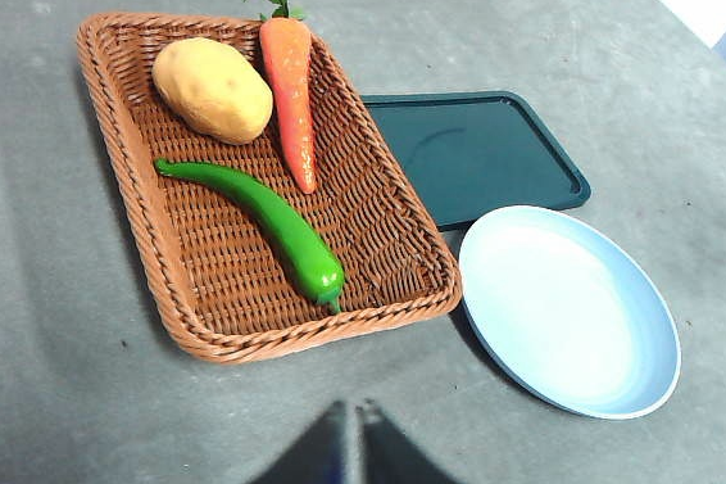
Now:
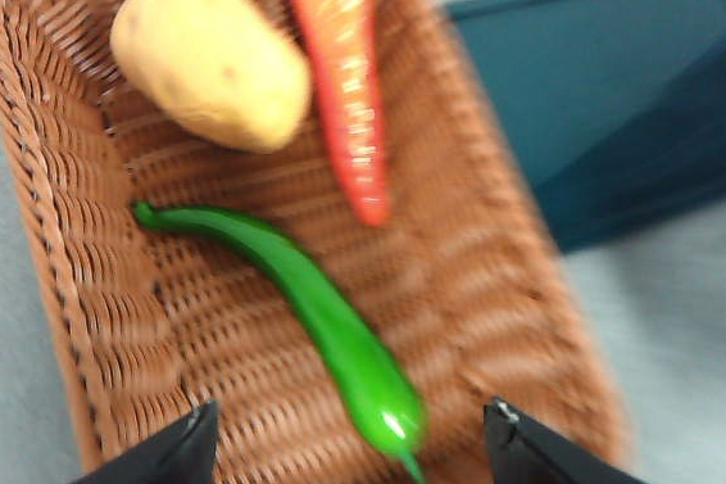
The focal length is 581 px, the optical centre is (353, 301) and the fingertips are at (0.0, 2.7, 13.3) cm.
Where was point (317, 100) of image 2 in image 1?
[275, 119]
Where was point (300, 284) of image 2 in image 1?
[268, 202]
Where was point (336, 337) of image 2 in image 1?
[290, 230]
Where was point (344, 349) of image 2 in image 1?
[294, 237]
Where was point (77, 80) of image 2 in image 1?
[121, 92]
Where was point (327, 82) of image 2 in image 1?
[284, 104]
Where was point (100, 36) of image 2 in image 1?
[138, 71]
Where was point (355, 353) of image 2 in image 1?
[302, 239]
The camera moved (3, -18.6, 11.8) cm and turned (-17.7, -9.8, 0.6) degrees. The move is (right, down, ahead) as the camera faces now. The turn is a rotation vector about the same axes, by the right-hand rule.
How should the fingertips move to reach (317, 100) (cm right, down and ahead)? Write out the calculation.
Match in image 1: (275, 119)
Lens distortion: small
Corrected for the turn = (275, 119) rotated by (17.7, 9.8, -0.6) degrees = (368, -104)
Parallax in y = -104 - 100 = -204 px
Pixels from centre = -104 - 301 = -405 px
Depth = (focal length * move down - pixels from centre * move ahead) / parallax = (581 * (-18.6) - (-405) * 11.8) / (-204) = (-10806.6 - (-4779)) / (-204) = -6027.6 / (-204) = 29.5 cm
Right of the camera = (x - centre x) * depth / focal length = (317 - 353) * 29.5 / 581 = -1.8 cm
Down from the camera = (y - centre y) * depth / focal length = (100 - 301) * 29.5 / 581 = -10.2 cm
Offset = (right, down, depth) - fingertips = (-1.8, -10.2, 29.5) - (0.0, 2.7, 13.3) = (-1.8, -12.9, 16.2) cm
Between the fingers? no
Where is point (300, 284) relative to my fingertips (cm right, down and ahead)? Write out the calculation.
Match in image 1: (268, 202)
Lens distortion: small
Corrected for the turn = (268, 202) rotated by (17.7, 9.8, -0.6) degrees = (363, 3)
Parallax in y = 3 - 284 = -281 px
Pixels from centre = 3 - 301 = -298 px
Depth = (focal length * move down - pixels from centre * move ahead) / parallax = (581 * (-18.6) - (-298) * 11.8) / (-281) = (-10806.6 - (-3516.4)) / (-281) = -7290.2 / (-281) = 25.9 cm
Right of the camera = (x - centre x) * depth / focal length = (300 - 353) * 25.9 / 581 = -2.4 cm
Down from the camera = (y - centre y) * depth / focal length = (284 - 301) * 25.9 / 581 = -0.8 cm
Offset = (right, down, depth) - fingertips = (-2.4, -0.8, 25.9) - (0.0, 2.7, 13.3) = (-2.4, -3.5, 12.6) cm
Between the fingers? no
